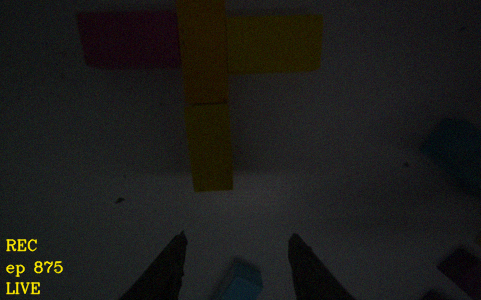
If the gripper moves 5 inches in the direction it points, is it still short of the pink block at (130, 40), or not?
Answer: no
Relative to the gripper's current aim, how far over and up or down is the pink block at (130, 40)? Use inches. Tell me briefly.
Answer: Just 2.6 inches left and 3.8 inches up.
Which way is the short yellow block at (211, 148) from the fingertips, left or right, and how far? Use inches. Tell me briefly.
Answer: Probably 0.8 inches left.
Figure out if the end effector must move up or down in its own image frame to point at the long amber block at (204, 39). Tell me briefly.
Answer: Up.
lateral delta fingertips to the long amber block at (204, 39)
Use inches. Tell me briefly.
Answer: I'd say 0.8 inches left.
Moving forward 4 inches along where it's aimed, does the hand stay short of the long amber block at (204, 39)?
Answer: no
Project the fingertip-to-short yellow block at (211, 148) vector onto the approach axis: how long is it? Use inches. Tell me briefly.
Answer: Roughly 1.8 inches.
